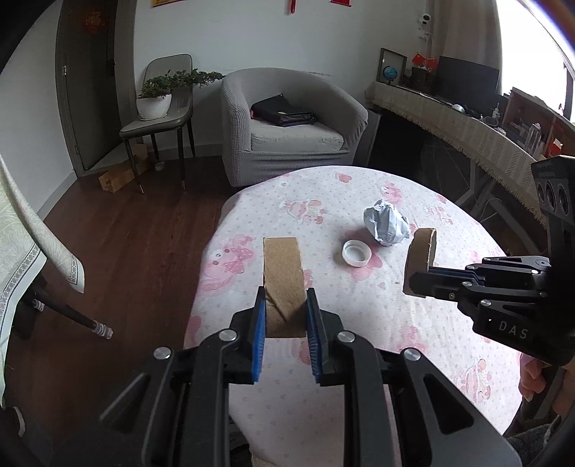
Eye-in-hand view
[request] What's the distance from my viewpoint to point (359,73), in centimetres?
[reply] 121.5
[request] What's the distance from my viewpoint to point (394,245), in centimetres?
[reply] 24.8
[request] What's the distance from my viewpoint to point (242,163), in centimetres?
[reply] 96.1
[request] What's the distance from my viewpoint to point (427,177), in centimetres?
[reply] 138.9
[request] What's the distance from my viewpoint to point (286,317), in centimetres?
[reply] 10.4
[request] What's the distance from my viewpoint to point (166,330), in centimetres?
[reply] 61.8
